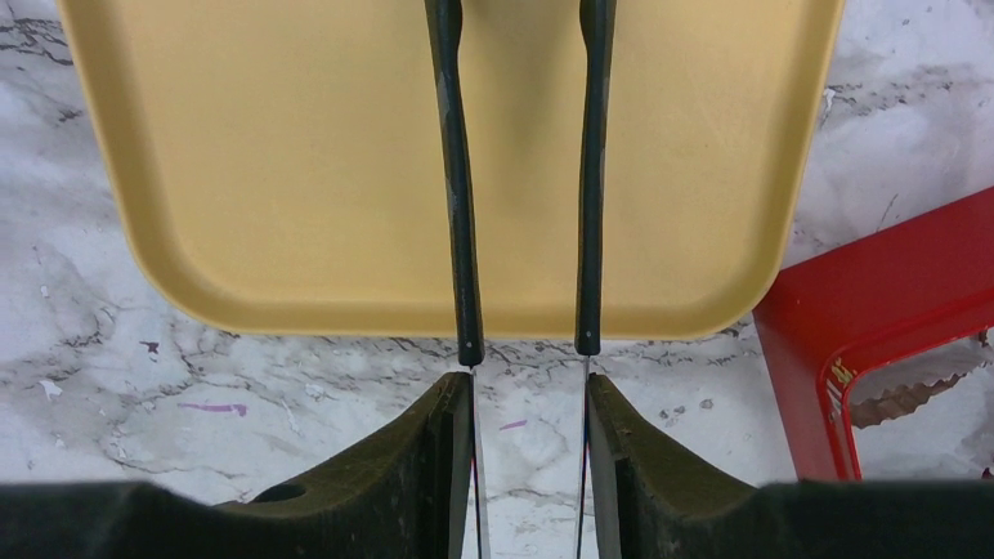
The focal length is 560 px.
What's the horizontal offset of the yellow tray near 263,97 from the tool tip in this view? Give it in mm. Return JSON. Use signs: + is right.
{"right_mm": -84}

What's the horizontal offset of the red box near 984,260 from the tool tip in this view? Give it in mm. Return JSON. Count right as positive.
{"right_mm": 143}

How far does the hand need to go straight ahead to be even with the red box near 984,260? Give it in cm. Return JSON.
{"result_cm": 4}

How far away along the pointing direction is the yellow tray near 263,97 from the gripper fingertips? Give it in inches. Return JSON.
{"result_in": 3}

